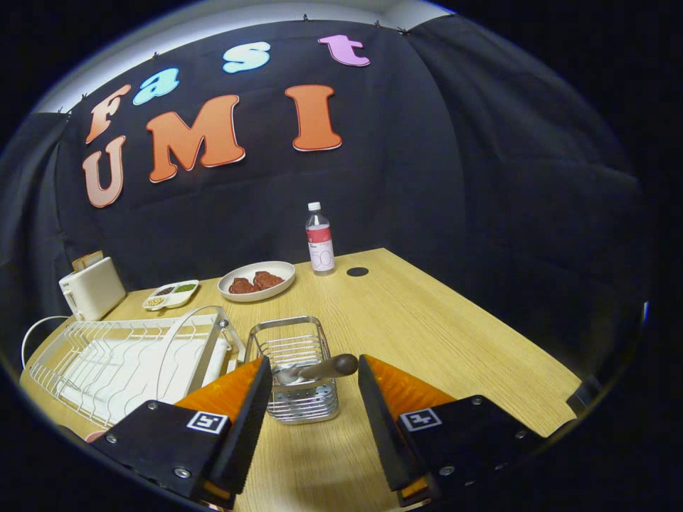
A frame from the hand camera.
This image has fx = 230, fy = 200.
The z-distance from the camera to the wooden table at x=455, y=341 is 26.3 centimeters.
The small divided dish at x=171, y=294 lies at roughly 46.4 centimeters from the camera.
Relative to the camera, pixel x=208, y=174 sits at a depth of 58.7 centimeters.
The distance separating pixel x=208, y=174 and pixel x=171, y=166 is roughly 14.9 centimeters.
The range from the camera to pixel x=437, y=361 is 23.3 centimeters.
The estimated depth of pixel x=171, y=166 from the camera is 54.6 centimeters.
